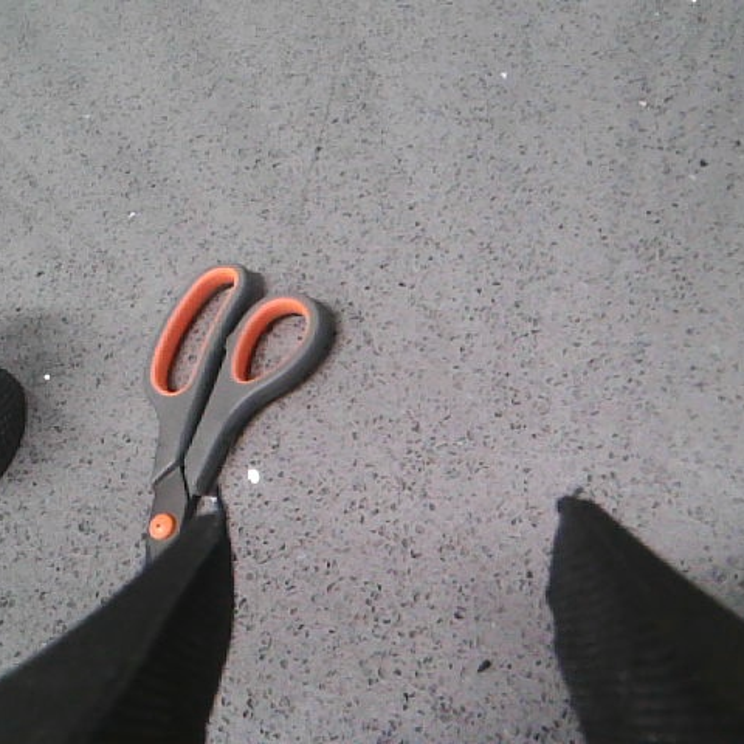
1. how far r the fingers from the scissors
0.212 metres.
